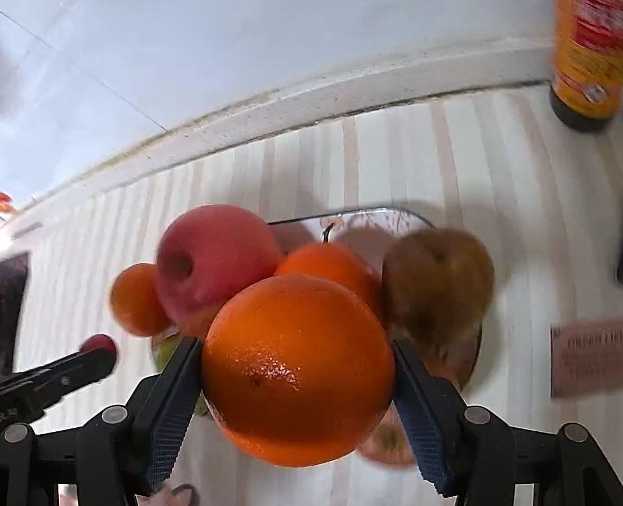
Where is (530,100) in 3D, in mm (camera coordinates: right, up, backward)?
(188, 129, -248)

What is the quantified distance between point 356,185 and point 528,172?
0.465 ft

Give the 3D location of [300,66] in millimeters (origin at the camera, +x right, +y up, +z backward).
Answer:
(-8, 160, -282)

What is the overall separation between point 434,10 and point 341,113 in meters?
0.136

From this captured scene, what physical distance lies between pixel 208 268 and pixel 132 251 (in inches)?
9.26

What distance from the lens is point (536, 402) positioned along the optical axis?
189mm

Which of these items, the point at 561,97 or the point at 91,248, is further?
the point at 91,248

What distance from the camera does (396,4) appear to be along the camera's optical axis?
0.702 feet

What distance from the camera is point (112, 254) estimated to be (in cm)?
41.6

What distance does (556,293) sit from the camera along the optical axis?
20.4cm

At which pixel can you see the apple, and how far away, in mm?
(209, 268), 219 mm

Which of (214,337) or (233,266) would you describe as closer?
(214,337)

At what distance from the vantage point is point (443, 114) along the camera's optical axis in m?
0.280

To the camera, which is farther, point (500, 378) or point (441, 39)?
point (441, 39)

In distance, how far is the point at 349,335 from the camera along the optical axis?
0.314ft

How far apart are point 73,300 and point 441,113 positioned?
511 millimetres

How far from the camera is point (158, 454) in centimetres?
6.5

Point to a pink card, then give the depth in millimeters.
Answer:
(597, 355), 178 millimeters

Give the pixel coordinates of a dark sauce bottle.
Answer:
[594, 0]

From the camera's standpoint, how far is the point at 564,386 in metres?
0.183
